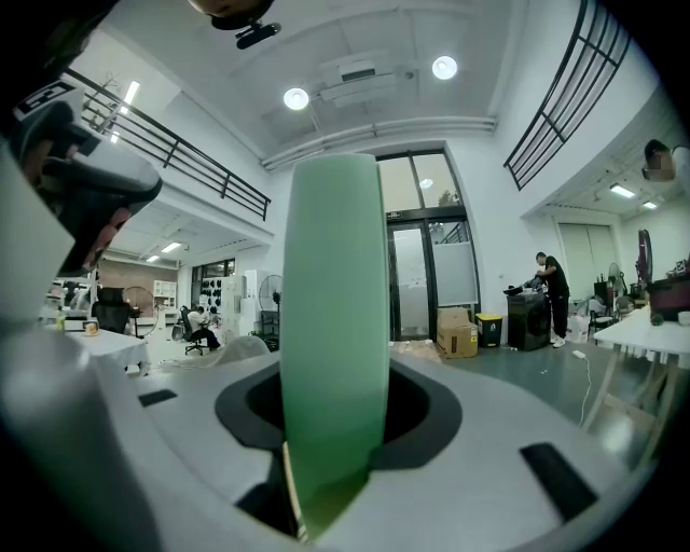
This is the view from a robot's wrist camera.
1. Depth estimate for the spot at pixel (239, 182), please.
2.99 m, roughly.
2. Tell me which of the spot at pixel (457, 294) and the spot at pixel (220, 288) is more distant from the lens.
The spot at pixel (220, 288) is further away.
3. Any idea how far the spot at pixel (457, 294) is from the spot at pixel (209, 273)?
7.14 m
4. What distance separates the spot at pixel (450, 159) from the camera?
The spot at pixel (450, 159) sits about 2.82 m away.
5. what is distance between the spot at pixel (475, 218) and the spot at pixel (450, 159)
It comes to 1.58 m.
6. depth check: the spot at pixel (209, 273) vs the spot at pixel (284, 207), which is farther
The spot at pixel (209, 273) is the farther one.
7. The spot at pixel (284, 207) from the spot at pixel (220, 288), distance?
Around 3.28 m.
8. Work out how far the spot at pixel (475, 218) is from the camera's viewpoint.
About 2.44 m from the camera.
